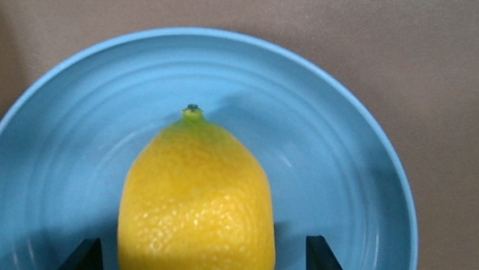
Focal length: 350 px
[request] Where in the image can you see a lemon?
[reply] (x=198, y=225)
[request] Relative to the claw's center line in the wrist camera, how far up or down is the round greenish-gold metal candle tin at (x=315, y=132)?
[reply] I don't see the round greenish-gold metal candle tin anywhere in the frame.
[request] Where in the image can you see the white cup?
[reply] This image doesn't seem to have a white cup in it.
